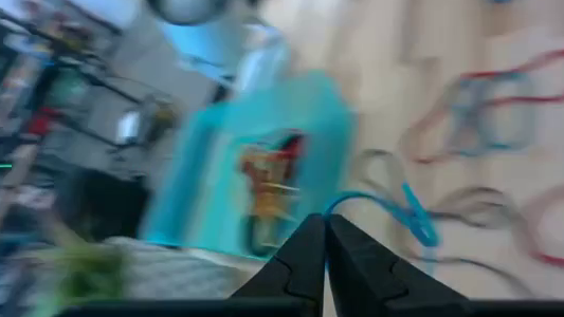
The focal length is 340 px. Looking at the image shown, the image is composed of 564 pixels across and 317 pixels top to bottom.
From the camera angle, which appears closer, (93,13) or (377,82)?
(377,82)

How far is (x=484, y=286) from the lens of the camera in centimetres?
21.6

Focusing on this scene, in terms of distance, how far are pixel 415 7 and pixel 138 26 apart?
225.39 inches

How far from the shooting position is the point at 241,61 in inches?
19.61

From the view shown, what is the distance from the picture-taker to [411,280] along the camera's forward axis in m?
0.063

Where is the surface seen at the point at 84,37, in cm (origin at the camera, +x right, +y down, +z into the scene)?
(-277.1, -169.8, 492.5)

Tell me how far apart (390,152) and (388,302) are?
270 millimetres

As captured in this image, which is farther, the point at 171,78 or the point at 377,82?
the point at 171,78

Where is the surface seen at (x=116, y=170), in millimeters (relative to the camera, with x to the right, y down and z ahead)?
(-1577, 118, 3326)

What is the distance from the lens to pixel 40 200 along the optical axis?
265.8cm

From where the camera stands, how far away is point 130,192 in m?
2.650

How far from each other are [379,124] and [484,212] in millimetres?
132

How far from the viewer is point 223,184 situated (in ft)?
1.583

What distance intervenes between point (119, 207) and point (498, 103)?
2.735 meters

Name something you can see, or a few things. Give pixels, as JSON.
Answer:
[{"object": "light-blue rubber band", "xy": [382, 204]}]

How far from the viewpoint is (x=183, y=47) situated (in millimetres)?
435

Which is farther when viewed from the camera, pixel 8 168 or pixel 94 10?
pixel 94 10

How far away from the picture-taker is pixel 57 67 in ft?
9.555
